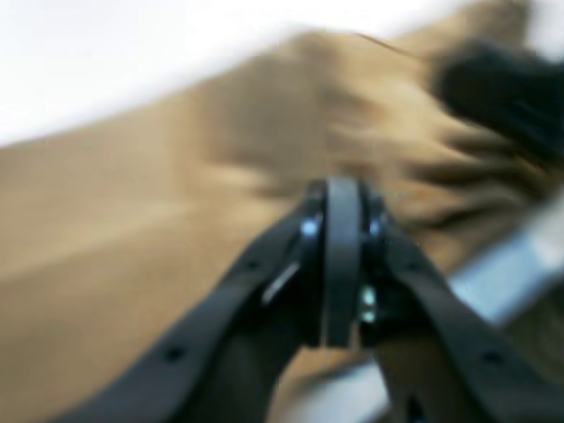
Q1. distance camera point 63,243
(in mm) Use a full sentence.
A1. In this image, the depth of point 63,243 is roughly 170 mm.

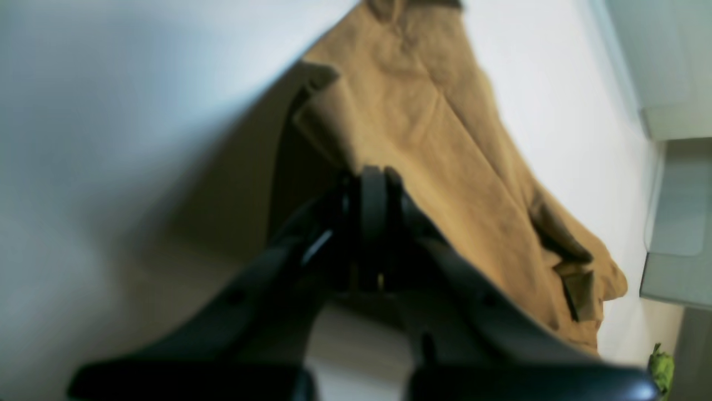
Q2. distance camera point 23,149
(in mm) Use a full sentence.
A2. In this image, the depth of point 23,149 is roughly 128 mm.

